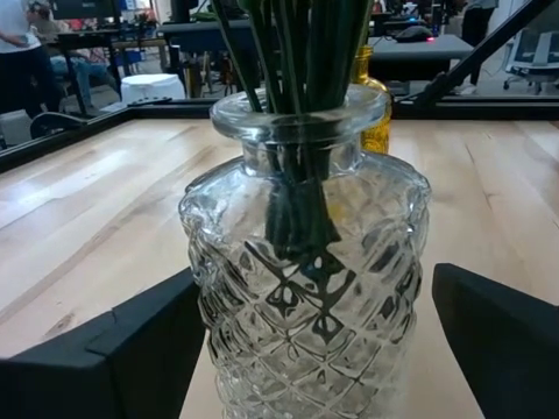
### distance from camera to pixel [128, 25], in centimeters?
431.5 centimeters

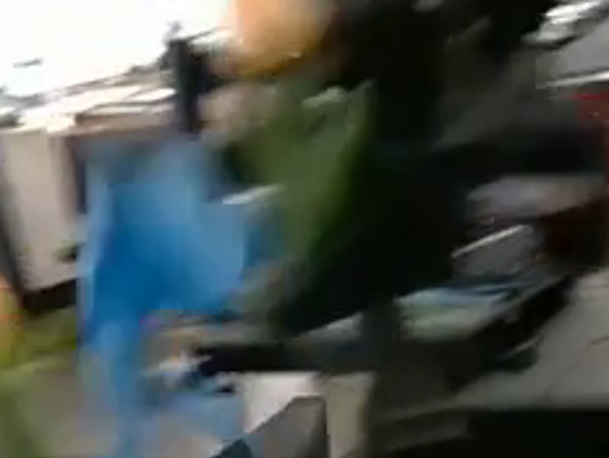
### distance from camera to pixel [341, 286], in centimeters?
30.1 centimeters

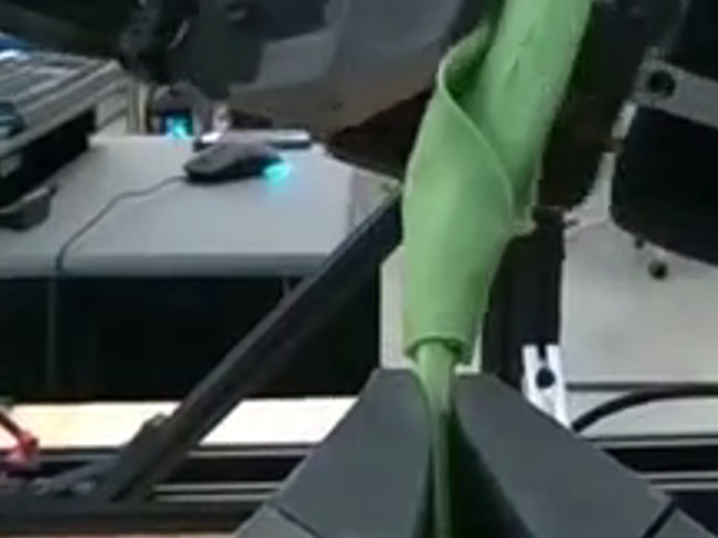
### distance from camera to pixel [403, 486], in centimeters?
7.9 centimeters

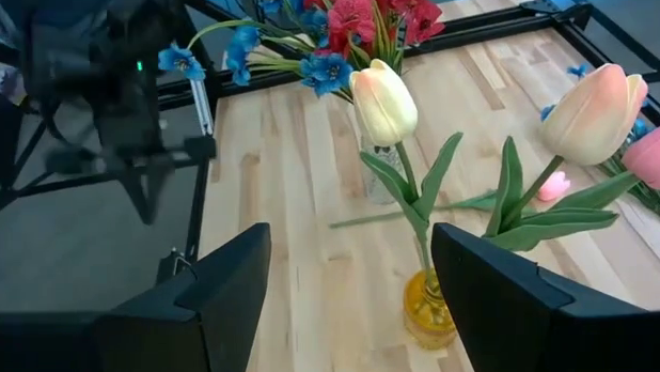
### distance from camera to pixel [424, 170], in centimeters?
54.9 centimeters

